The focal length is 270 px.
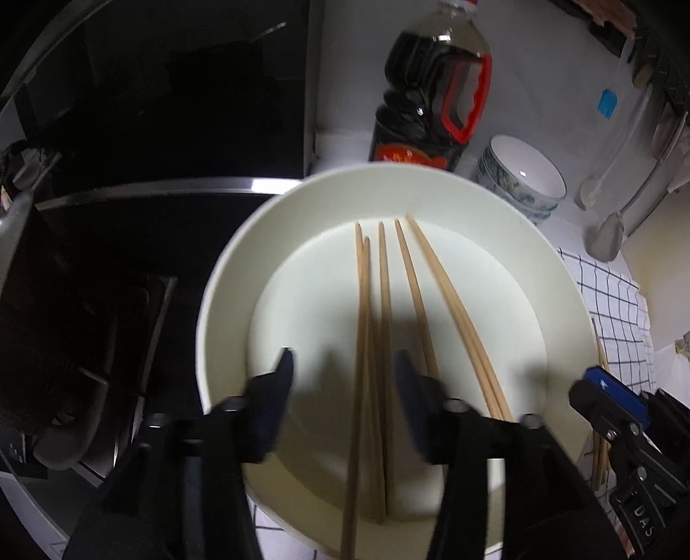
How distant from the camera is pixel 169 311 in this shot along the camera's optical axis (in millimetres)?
206

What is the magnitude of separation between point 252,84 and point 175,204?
0.177 meters

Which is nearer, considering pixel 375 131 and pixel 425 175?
pixel 425 175

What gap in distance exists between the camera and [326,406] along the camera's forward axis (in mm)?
162

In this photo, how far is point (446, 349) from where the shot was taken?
0.191 m

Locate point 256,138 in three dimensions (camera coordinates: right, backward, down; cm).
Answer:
(-9.5, -24.1, -16.0)

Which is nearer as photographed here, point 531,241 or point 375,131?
point 531,241

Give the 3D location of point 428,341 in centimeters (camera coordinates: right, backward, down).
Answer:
(6.3, -19.1, 4.1)

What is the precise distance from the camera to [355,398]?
16.7cm

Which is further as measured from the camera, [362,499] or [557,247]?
[557,247]

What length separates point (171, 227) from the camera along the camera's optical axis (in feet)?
0.835

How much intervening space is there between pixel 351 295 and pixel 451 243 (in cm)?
11.9

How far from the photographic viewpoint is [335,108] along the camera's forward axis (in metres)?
0.283

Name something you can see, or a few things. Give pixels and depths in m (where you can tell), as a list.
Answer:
- cream plate (224,276): 0.142 m
- dark stove (108,259)

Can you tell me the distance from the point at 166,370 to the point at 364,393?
0.543ft

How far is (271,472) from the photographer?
0.119 meters

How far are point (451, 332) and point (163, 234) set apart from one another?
314 millimetres

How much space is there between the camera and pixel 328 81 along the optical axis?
9.80 inches
